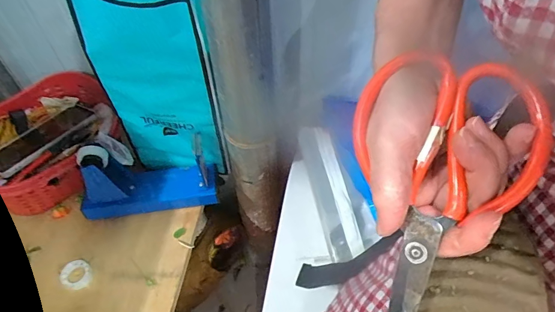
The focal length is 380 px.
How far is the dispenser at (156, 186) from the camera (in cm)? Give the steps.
Endpoints: (83, 182), (216, 169)
Real size: about 19.7 cm
Size in the image = sqrt((216 - 83)^2 + (182 - 169)^2) = 134 px
Distance from the camera = focal length * real size / size in the image = 380 * 19.7 / 134 = 55.9 cm
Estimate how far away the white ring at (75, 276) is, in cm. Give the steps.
Endpoints: (59, 274), (92, 274)
Real size: about 4.6 cm
Size in the image = 92 - 59 = 33 px
Distance from the camera = focal length * real size / size in the image = 380 * 4.6 / 33 = 53.0 cm
